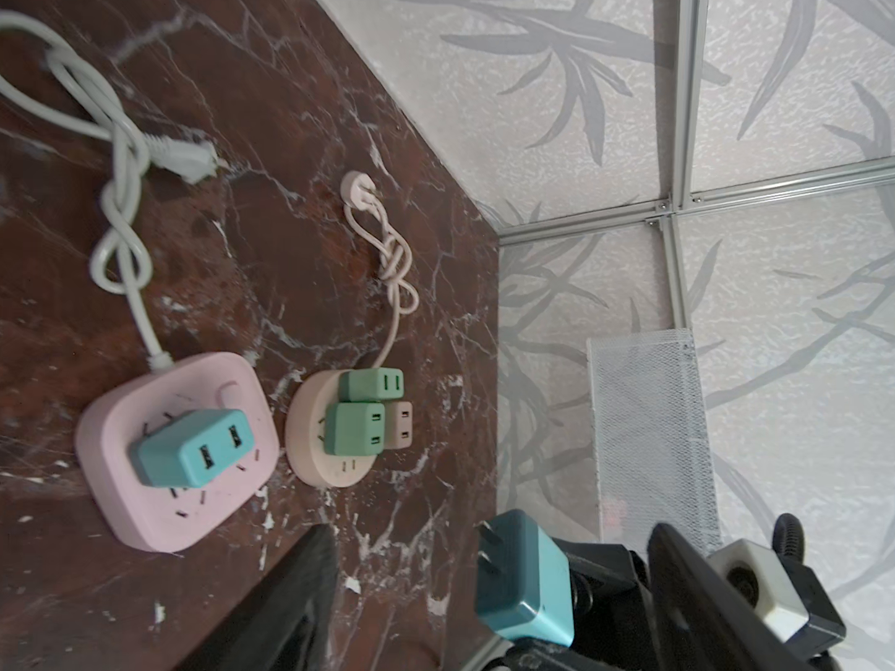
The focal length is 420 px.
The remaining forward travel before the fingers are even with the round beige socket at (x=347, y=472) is 224 millimeters.
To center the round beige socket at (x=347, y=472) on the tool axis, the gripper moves 134 millimeters left and 211 millimeters down.
